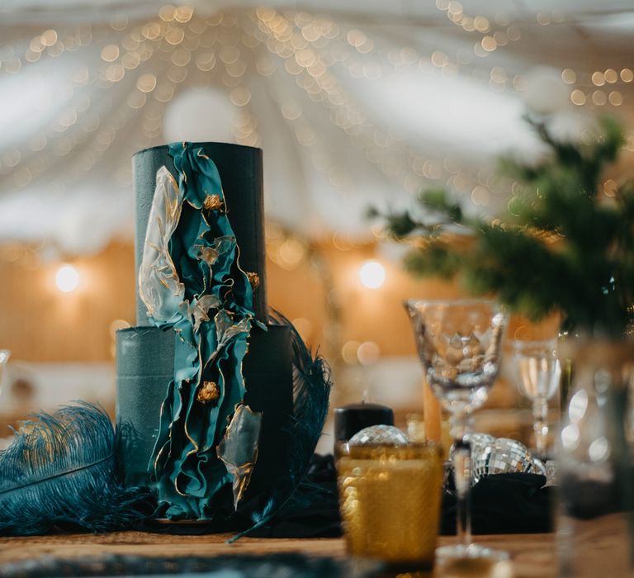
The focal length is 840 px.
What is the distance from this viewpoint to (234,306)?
96cm

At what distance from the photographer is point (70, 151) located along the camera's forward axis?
618cm

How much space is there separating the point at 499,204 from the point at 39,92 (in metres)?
3.55

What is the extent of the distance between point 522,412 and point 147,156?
4263 millimetres

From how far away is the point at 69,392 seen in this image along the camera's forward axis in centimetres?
725

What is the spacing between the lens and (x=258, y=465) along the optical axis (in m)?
0.95

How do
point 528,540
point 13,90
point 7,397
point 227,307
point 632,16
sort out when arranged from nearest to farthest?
1. point 528,540
2. point 227,307
3. point 632,16
4. point 13,90
5. point 7,397

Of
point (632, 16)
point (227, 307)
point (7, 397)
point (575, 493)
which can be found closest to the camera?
point (575, 493)

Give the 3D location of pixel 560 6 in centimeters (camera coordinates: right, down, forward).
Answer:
(121, -141, 417)

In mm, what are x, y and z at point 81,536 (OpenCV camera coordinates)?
(-242, 254, 860)

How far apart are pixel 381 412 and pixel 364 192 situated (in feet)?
18.9

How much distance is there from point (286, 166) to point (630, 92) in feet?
8.99

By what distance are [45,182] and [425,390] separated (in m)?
5.98

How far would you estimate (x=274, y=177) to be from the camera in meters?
6.82

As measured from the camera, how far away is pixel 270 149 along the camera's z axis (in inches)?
258

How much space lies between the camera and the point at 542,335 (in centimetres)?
714

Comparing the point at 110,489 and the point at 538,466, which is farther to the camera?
the point at 538,466

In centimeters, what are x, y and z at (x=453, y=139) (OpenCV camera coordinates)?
(94, -103, 579)

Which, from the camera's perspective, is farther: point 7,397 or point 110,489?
point 7,397

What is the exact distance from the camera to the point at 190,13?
4.80 meters

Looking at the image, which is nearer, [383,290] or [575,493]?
[575,493]

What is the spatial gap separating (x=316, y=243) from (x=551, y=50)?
10.8 ft

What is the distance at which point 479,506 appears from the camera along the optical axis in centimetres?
88
